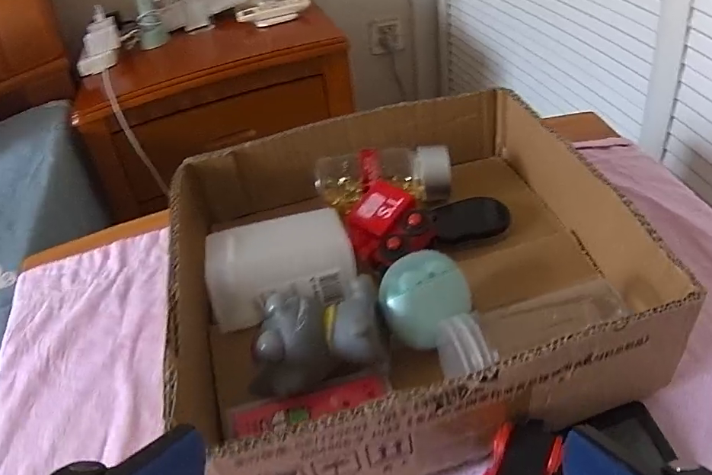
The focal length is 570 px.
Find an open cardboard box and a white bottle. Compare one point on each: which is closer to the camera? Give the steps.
Open cardboard box: pixel (620, 364), depth ≈ 24.9 cm
White bottle: pixel (277, 258), depth ≈ 31.0 cm
Compare the depths: 24.9 < 31.0
Closer to the camera: open cardboard box
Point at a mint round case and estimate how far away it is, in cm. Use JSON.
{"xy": [422, 296], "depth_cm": 28.5}
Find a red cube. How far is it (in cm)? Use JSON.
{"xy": [384, 212], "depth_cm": 34.2}
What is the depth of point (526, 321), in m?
0.316
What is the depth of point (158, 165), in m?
0.902
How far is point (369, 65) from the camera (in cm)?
133.8
